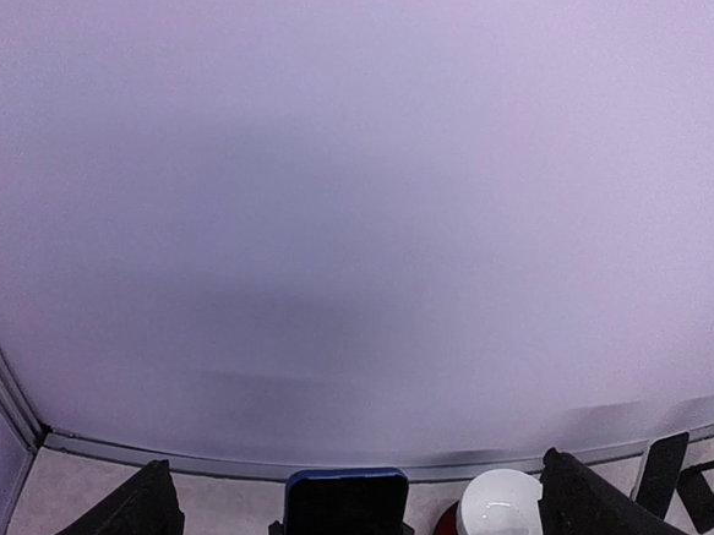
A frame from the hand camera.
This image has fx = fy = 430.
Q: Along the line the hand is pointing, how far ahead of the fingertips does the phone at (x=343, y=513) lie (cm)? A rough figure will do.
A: 7 centimetres more.
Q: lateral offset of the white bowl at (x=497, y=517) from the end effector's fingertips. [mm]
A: Probably 166 millimetres right.
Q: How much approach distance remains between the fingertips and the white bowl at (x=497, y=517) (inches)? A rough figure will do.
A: About 8 inches along the axis.
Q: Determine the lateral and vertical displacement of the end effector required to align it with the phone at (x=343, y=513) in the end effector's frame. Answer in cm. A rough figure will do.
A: It's 1 centimetre left and 13 centimetres down.
